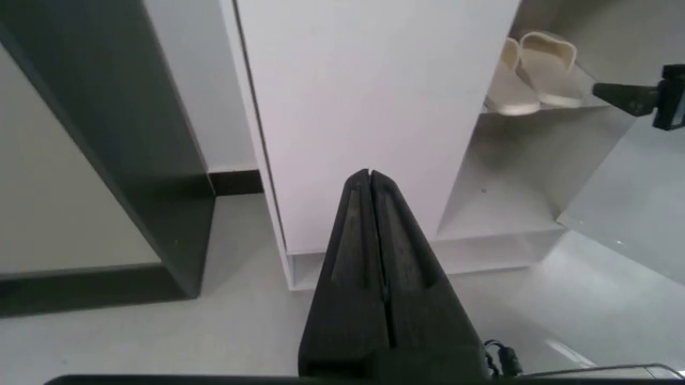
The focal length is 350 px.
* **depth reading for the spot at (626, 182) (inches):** 21
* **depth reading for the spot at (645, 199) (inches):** 20
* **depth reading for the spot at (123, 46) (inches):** 19
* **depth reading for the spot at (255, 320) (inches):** 27
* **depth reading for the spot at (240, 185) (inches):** 34
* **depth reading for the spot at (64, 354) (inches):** 25
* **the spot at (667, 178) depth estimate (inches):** 19
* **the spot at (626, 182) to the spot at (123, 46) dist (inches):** 30
